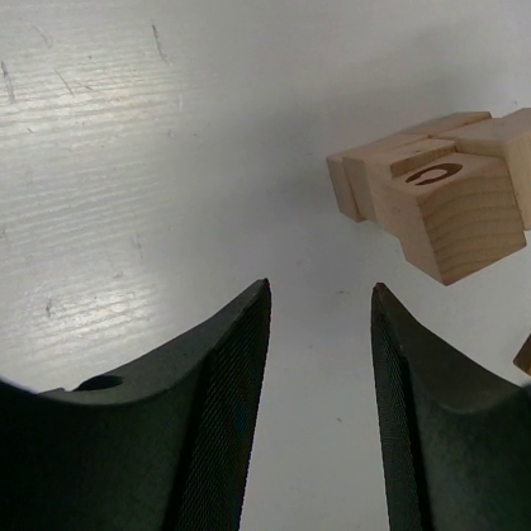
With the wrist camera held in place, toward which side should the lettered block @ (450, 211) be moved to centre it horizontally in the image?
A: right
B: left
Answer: B
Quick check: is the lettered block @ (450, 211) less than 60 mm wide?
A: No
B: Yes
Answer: B
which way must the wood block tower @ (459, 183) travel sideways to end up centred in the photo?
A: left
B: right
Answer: A
